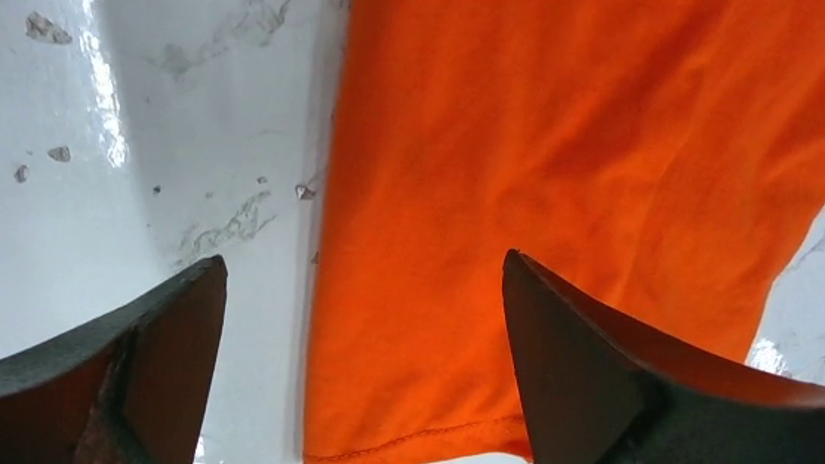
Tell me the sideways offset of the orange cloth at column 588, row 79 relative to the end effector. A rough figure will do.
3 inches right to line up with the orange cloth at column 588, row 79.
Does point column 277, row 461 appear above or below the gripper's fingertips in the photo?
Point column 277, row 461 appears below the gripper's fingertips in the photo.
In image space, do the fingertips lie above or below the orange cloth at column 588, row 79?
In the photo, the fingertips are below the orange cloth at column 588, row 79.
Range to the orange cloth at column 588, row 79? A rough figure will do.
Its depth is about 7 inches.
